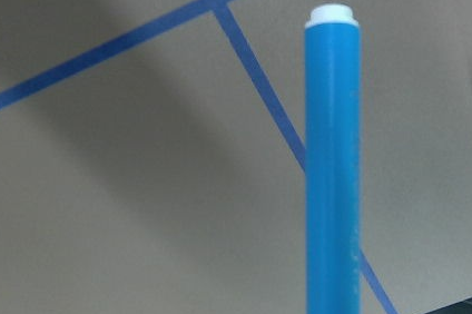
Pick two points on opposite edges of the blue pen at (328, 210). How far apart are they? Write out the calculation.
True size ≈ 1.2 cm
Opposite edges: (306, 210), (357, 210)
Apparent size = 357 − 306 = 51 px
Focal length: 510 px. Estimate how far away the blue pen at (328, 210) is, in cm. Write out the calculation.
Depth = focal length × true size ÷ apparent size = 510 × 1.2 ÷ 51 = 12.0 cm
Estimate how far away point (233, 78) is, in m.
0.346
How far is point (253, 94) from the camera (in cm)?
35.6
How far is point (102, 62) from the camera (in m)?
0.327
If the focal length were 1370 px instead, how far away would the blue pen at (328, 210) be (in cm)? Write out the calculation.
Depth = focal length × true size ÷ apparent size = 1370 × 1.2 ÷ 51 = 32.2 cm
